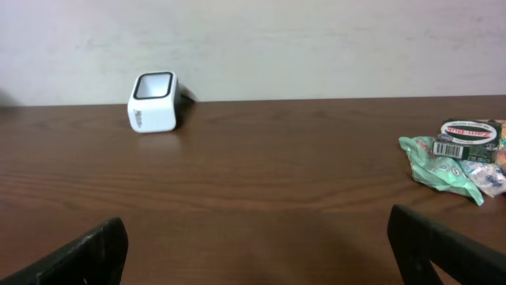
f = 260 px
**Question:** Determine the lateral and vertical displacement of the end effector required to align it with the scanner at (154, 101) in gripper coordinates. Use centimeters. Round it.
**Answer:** To line the gripper up with the scanner at (154, 101) in its own frame, it should move 18 cm to the left and 5 cm down.

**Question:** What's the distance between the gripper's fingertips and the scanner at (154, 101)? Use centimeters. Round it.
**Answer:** 42 cm.

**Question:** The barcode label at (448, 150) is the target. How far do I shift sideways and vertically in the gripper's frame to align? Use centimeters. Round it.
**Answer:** It's 26 cm to the right and 8 cm down in the gripper's frame.

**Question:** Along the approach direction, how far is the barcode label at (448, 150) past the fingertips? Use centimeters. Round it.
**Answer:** About 23 cm, forward only.

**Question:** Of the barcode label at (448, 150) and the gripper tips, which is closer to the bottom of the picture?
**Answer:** The gripper tips are nearer the bottom of the picture than the barcode label at (448, 150).

